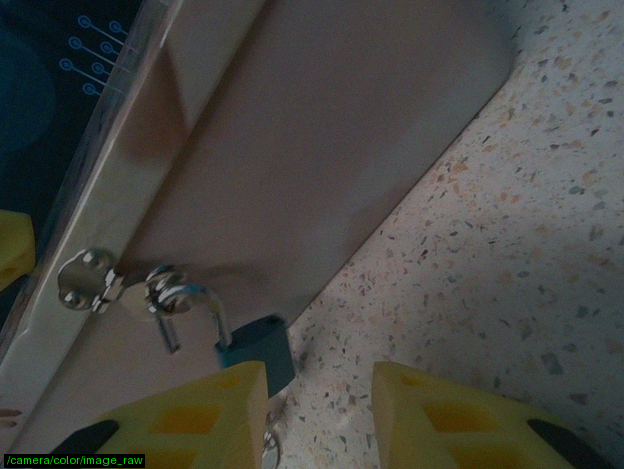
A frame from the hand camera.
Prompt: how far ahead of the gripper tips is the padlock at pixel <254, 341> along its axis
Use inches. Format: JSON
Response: {"value_in": 0.9}

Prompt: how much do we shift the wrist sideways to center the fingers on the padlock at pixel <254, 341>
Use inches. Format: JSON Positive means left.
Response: {"left_in": 0.8}

